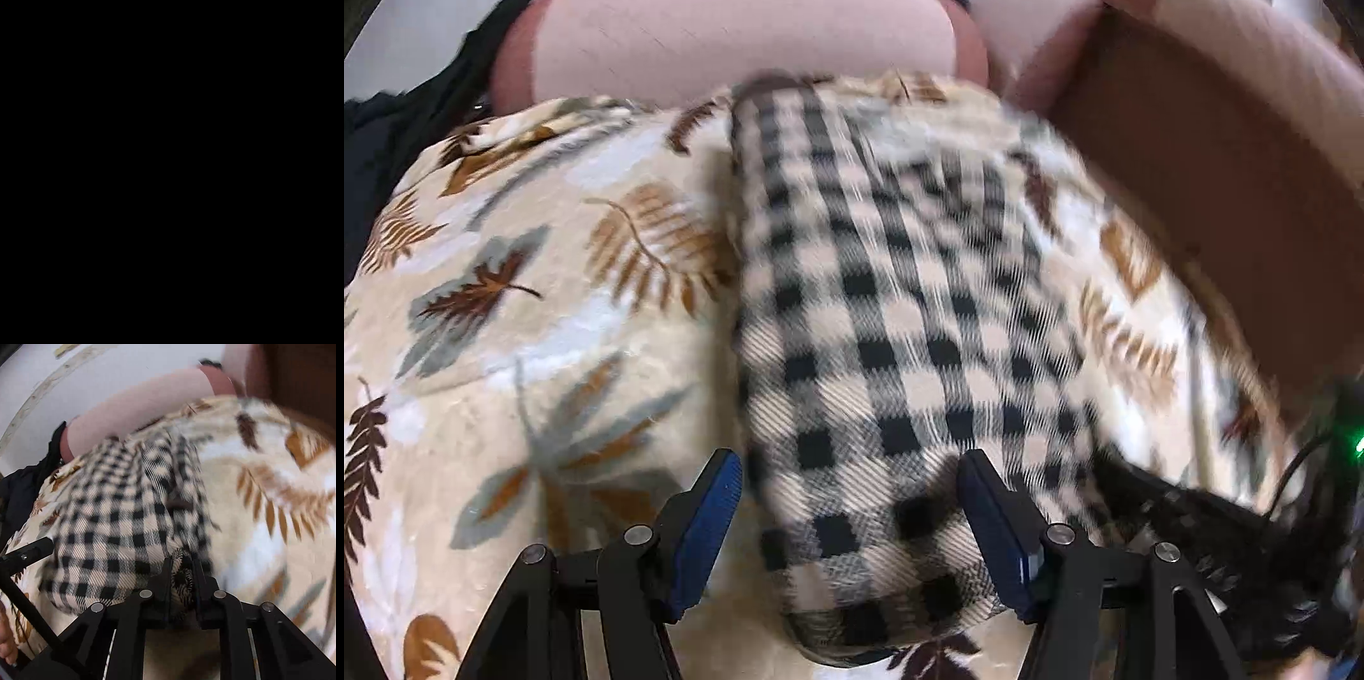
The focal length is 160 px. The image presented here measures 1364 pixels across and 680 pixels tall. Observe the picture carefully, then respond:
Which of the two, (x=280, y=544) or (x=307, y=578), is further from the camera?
(x=280, y=544)

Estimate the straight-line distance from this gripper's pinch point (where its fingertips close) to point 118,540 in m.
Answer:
0.065

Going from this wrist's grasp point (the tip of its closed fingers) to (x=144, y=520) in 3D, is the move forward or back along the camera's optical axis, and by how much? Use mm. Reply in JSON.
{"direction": "forward", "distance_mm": 29}

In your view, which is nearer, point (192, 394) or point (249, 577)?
point (249, 577)

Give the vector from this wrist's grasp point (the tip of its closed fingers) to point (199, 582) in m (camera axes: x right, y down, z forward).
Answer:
(0.005, -0.007, -0.047)

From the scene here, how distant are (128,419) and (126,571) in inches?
23.18

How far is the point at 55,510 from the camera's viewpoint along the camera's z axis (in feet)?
1.350

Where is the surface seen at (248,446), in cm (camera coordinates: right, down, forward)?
(16.0, -13.6, 27.6)

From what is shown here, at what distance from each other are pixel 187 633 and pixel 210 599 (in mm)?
85

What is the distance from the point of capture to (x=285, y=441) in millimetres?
245

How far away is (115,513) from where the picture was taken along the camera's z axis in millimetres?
169

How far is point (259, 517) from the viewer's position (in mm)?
168

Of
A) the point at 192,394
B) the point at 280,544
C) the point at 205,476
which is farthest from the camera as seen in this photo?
the point at 192,394

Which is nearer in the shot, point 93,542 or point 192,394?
point 93,542

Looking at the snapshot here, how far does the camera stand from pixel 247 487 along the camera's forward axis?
196 mm

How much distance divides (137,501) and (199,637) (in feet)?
0.499

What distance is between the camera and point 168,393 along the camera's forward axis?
18.88 inches

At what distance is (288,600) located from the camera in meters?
0.098

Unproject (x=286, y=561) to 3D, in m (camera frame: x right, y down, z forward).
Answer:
(0.120, 0.049, 0.123)

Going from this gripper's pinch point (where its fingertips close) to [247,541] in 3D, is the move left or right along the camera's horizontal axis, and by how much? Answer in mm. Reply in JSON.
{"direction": "right", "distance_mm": 74}

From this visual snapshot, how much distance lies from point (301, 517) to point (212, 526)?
118 millimetres

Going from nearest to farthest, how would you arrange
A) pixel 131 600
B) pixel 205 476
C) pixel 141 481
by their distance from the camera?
1. pixel 131 600
2. pixel 141 481
3. pixel 205 476

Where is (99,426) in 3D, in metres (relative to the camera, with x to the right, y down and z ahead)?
(-0.287, -0.353, 0.548)

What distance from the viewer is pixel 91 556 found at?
136 millimetres

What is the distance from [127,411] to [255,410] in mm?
456

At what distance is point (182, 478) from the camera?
178 mm

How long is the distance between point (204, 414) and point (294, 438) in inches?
11.87
